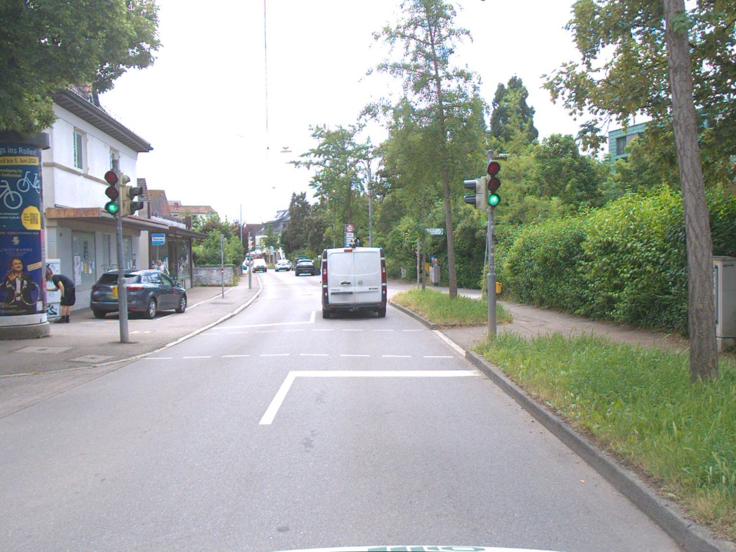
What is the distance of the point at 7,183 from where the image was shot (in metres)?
14.9

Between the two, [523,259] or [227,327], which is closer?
[227,327]

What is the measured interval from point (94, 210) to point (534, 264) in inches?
537

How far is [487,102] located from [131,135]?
49.6 ft

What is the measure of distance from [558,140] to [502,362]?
37570 millimetres

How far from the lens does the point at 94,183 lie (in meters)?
26.6

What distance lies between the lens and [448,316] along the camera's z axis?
17.5m

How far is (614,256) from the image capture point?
16.3m

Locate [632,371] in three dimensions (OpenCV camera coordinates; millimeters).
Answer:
(2635, 908, 7337)

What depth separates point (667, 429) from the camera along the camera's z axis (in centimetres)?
552

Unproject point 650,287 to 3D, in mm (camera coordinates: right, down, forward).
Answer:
(5730, 229, 14921)

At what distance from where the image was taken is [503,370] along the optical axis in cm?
981

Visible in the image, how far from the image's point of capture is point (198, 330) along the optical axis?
1875 cm

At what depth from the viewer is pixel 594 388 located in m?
7.04

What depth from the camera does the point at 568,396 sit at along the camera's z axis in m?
7.36

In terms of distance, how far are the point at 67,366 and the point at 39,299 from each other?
178 inches

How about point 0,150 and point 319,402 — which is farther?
point 0,150

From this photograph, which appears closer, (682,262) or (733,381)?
(733,381)

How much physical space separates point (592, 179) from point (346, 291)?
29691 millimetres

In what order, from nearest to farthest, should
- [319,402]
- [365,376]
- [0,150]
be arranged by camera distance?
[319,402] < [365,376] < [0,150]

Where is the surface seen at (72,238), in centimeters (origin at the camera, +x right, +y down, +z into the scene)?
(-940, -113, 2389)

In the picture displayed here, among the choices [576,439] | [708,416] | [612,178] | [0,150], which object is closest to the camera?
[708,416]

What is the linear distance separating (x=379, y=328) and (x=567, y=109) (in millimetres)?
7908
